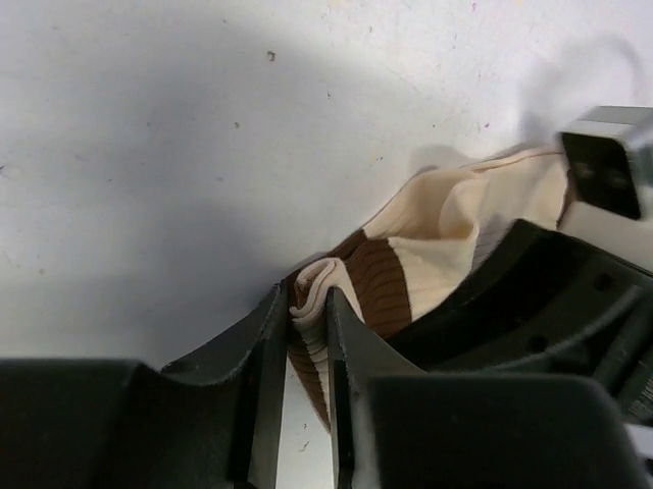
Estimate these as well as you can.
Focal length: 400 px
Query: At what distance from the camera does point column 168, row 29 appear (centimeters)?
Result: 10.1 centimeters
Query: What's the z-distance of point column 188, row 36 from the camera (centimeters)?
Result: 10.4 centimeters
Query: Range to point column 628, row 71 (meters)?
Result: 0.266 meters
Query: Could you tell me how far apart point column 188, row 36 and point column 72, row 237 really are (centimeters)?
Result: 6.2 centimeters
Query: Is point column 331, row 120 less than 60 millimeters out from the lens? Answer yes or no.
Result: No
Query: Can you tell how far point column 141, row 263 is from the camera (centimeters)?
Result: 11.9 centimeters
